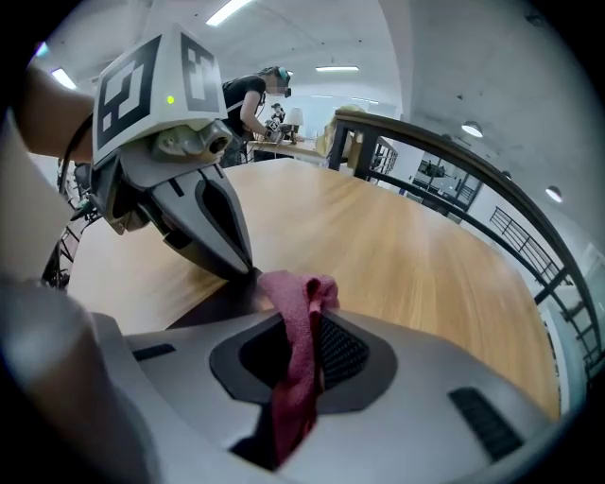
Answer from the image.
Range to the spot at pixel [251, 328] (cm)? Digits only. Answer: 6.6
Range to the cloth seen at [295, 303] (cm)? Digits only. Answer: 8.9
Range to the spot at pixel [315, 328] (cm)? Digits only. Answer: 8.8
Range to the spot at pixel [201, 250] (cm)? Digits only. Answer: 9.0
